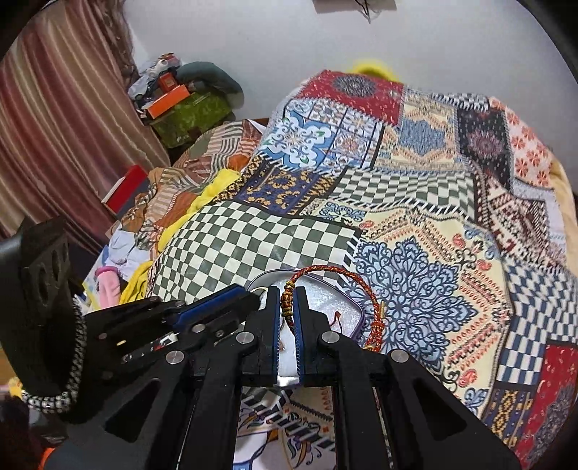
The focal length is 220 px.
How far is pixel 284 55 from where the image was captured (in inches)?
39.04

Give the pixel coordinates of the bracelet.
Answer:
(327,272)

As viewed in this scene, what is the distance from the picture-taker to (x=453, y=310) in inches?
5.37

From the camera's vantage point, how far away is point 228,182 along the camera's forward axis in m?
0.493

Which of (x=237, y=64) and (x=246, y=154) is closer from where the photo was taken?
(x=246, y=154)

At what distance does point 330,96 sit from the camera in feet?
1.359

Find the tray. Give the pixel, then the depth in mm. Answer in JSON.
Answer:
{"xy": [356, 307], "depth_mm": 157}

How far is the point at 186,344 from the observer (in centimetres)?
10.2

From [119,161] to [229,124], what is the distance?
3.497ft

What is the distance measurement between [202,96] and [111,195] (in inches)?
34.53

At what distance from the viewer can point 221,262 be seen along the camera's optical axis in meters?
0.242

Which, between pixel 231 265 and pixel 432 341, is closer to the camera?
pixel 432 341

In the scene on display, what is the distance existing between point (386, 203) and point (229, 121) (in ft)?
5.449

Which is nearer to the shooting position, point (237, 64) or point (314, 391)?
point (314, 391)

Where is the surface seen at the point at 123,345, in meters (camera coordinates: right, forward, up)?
(-0.105, 0.108, -0.070)

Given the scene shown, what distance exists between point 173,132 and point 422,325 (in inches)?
64.91

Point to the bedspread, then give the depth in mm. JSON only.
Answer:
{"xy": [426, 253], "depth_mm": 183}

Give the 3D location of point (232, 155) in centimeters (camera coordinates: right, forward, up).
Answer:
(-19.1, 82.1, 32.8)

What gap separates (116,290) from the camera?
518 mm

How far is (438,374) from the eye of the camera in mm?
107
